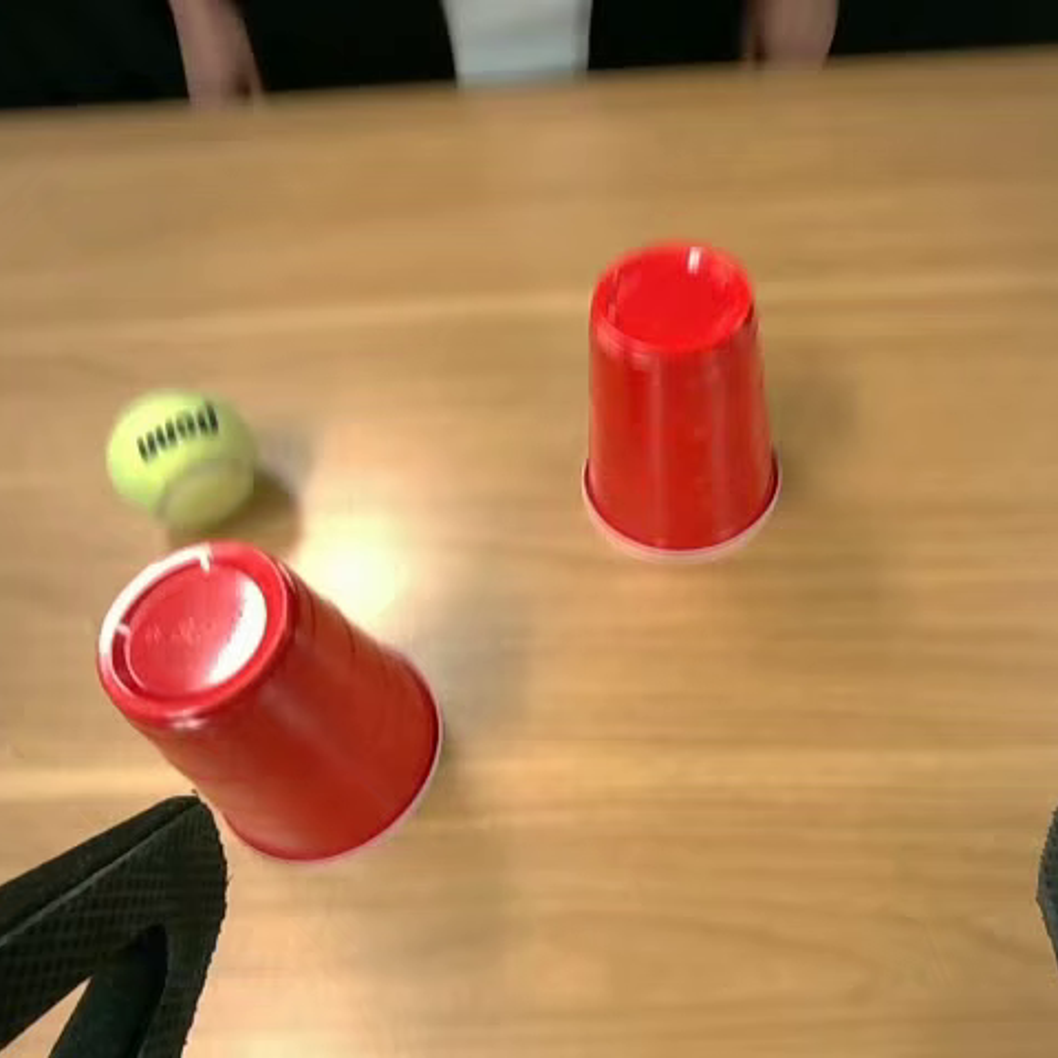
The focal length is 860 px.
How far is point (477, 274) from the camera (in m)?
0.514
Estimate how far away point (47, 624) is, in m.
0.405
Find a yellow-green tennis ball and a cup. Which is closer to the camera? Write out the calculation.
Yellow-green tennis ball: at (179, 446), depth ~ 38.2 cm
Cup: at (296, 721), depth ~ 27.4 cm
Depths: 27.4 < 38.2
Answer: cup
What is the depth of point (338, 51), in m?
0.647
